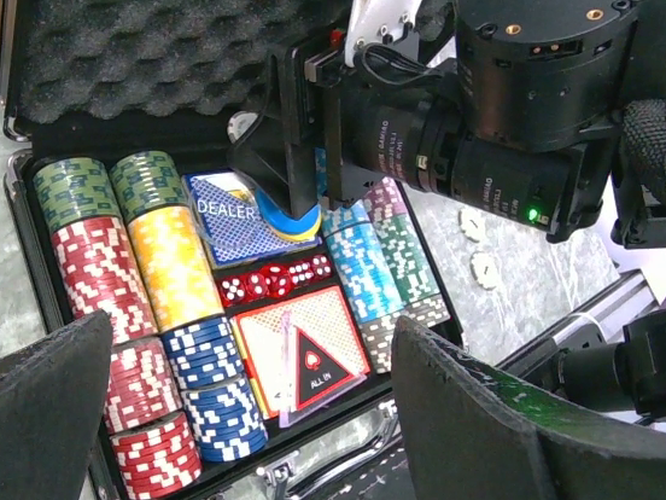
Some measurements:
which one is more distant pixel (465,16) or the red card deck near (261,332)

red card deck near (261,332)

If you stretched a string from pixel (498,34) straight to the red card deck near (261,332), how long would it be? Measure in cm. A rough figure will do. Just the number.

22

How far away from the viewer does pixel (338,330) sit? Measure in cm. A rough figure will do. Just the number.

36

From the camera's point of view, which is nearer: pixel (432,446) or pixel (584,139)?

pixel (432,446)

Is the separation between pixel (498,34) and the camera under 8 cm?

No

